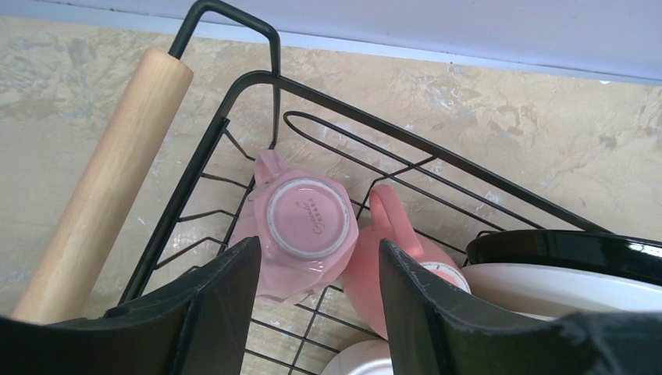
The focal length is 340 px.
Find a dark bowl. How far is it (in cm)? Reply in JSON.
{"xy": [607, 254], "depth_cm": 18.8}
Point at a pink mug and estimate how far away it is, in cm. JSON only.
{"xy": [297, 212], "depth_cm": 19.0}
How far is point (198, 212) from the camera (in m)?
0.310
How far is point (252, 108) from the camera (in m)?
0.321
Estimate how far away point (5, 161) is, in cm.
28.7
